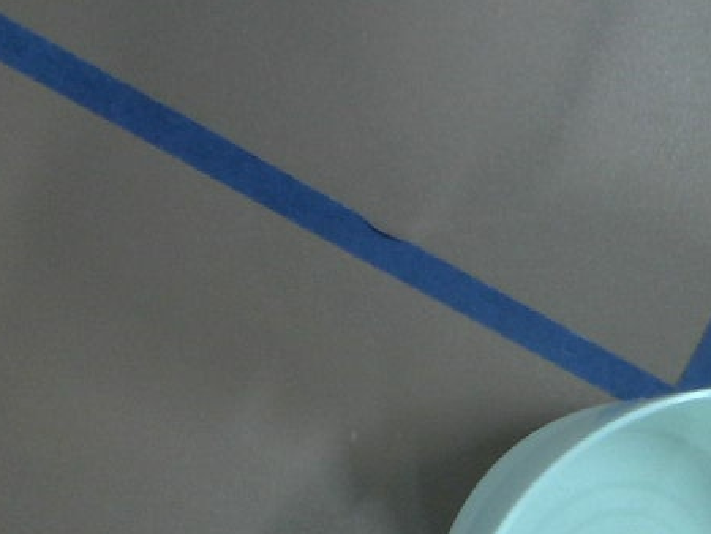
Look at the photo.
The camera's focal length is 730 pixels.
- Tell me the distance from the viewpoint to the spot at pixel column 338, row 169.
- 18.6 centimetres
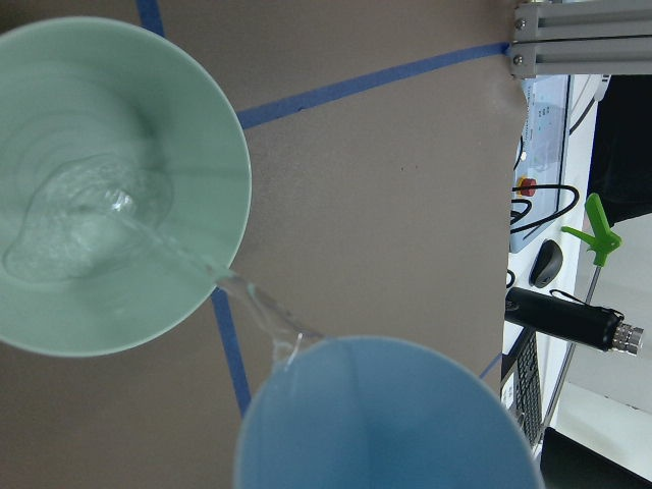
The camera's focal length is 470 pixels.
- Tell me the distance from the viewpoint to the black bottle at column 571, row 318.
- 83.0 centimetres
